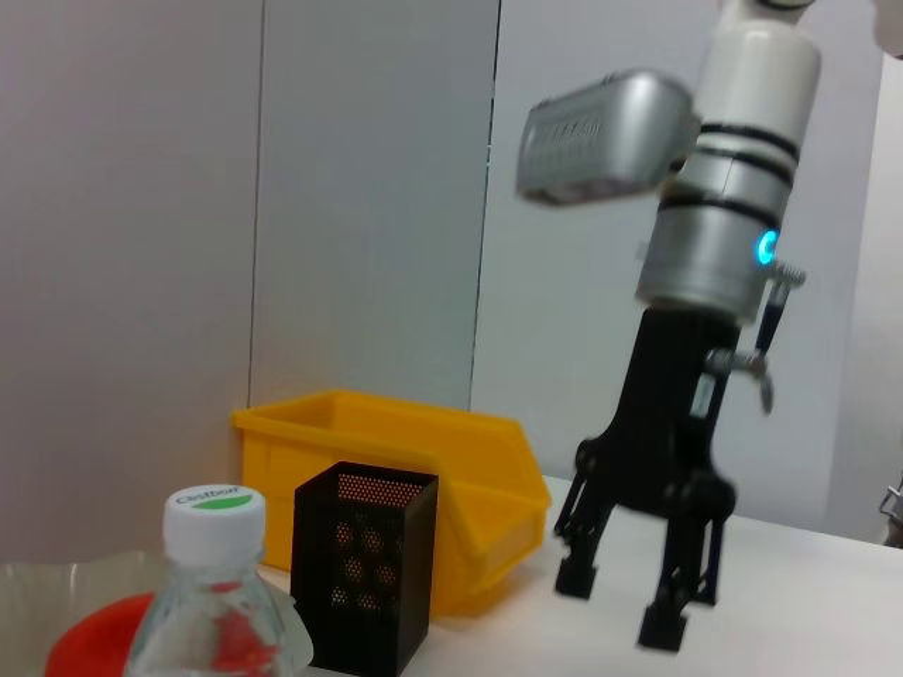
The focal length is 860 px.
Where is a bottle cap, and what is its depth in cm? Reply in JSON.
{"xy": [215, 522], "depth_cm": 26.6}
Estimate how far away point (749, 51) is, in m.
0.41
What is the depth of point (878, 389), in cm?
239.5
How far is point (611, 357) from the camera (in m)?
0.97
